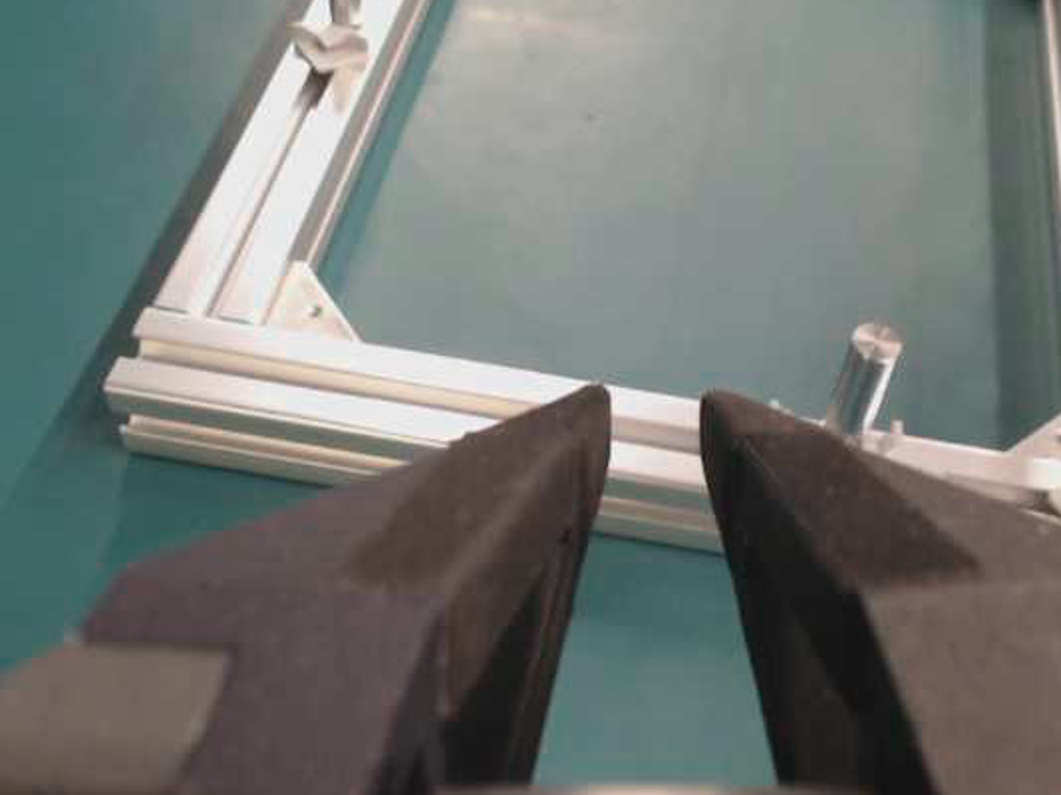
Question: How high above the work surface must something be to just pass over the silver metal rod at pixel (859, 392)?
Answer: About 8.2 cm

